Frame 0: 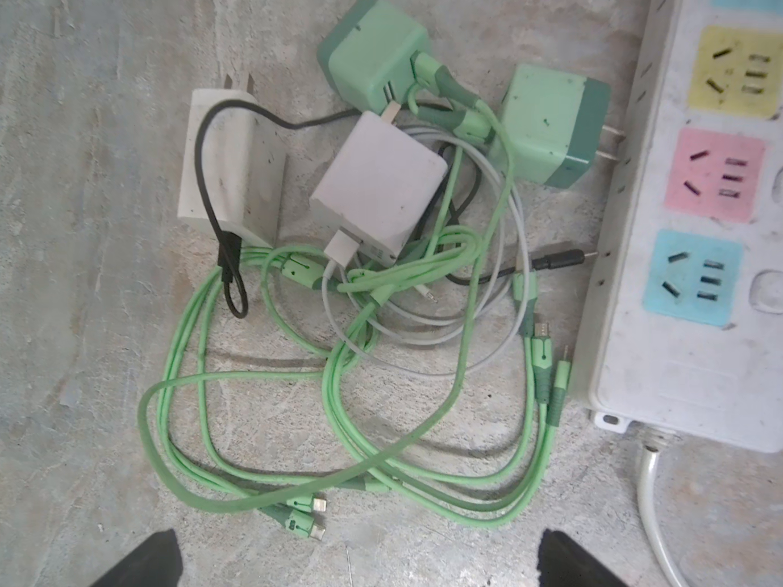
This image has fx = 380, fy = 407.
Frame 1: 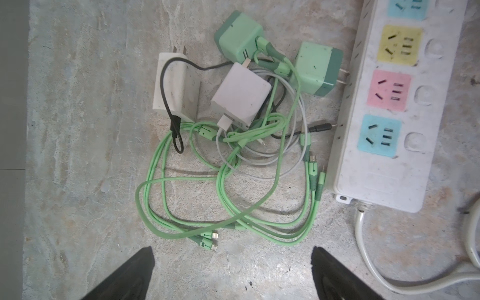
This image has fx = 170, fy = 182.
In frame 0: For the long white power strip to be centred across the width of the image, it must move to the left.
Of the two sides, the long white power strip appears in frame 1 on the right.
